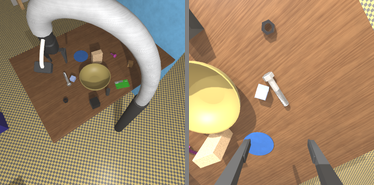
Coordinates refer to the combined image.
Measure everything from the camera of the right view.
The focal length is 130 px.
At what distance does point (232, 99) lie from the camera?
13.62 inches

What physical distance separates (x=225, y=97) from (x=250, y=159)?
259 millimetres

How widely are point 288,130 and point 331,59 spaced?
24.2 centimetres

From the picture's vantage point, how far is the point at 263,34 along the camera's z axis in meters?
0.29

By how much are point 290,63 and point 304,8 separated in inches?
4.55

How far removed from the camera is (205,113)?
361mm

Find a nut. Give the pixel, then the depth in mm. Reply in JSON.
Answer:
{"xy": [263, 27], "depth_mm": 271}

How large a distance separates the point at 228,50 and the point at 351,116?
0.38 m

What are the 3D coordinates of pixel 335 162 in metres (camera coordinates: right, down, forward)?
(0.191, 0.249, 0.478)

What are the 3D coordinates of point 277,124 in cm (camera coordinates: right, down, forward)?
(-1.3, 9.6, 40.0)

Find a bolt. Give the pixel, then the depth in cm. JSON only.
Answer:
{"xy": [275, 87], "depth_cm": 32.5}

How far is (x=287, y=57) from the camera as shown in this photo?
313 millimetres

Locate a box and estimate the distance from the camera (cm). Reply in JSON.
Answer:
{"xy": [213, 149], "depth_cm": 32.7}

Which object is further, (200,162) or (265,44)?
(200,162)

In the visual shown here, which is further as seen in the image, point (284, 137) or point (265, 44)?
point (284, 137)

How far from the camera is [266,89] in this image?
326mm

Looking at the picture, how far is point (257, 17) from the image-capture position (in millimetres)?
275

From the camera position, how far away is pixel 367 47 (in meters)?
0.31

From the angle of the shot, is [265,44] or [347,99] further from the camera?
[347,99]

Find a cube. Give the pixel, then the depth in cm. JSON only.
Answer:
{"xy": [262, 91], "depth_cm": 32.0}

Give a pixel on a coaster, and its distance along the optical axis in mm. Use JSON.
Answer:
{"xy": [260, 143], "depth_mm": 430}

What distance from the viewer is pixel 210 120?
1.174 feet

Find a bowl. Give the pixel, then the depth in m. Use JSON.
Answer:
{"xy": [197, 97], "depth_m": 0.350}
